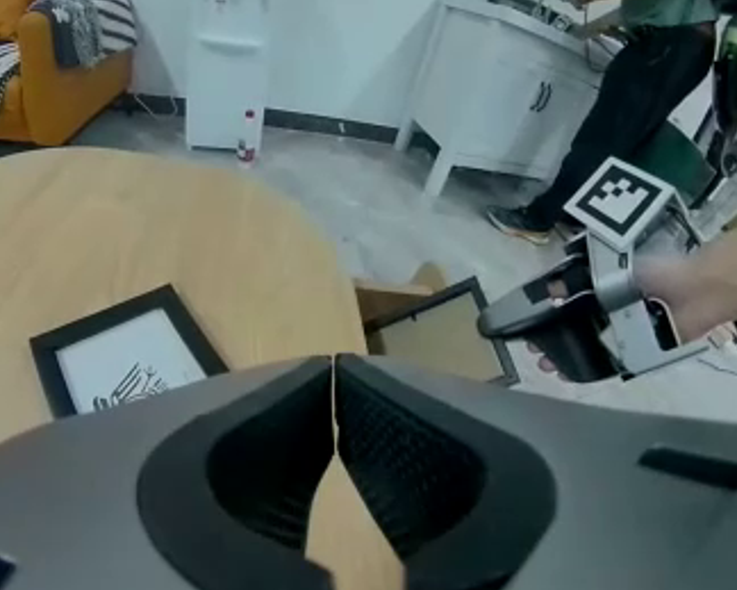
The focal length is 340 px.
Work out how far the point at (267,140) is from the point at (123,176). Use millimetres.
Roughly 1185 mm
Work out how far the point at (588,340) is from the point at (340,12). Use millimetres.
Roughly 1504 mm
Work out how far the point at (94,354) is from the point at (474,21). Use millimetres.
Roughly 1465 mm
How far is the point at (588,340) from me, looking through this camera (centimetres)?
Roughly 26.9 cm
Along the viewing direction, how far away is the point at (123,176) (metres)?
Roughly 0.320 m
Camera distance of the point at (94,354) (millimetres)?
Roughly 197 mm
